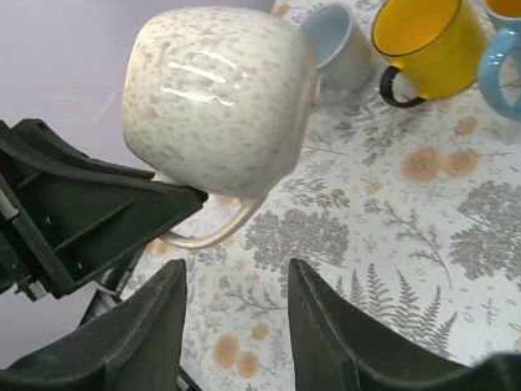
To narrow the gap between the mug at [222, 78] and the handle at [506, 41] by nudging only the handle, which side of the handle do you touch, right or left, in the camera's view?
Right
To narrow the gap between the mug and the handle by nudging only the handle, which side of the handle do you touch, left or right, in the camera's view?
Right
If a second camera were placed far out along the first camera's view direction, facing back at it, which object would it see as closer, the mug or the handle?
The handle
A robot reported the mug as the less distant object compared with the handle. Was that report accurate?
Yes
